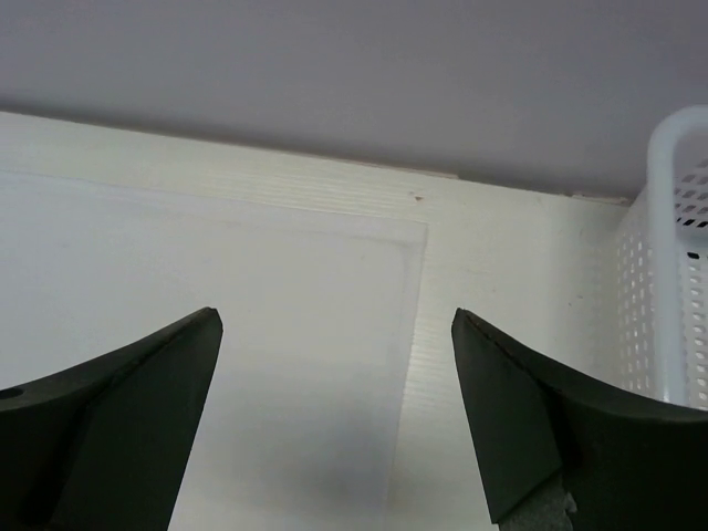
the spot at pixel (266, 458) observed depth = 288 mm
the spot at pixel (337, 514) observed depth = 280 mm
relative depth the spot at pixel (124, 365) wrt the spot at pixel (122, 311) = -221 mm
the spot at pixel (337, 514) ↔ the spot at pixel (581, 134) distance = 303 mm
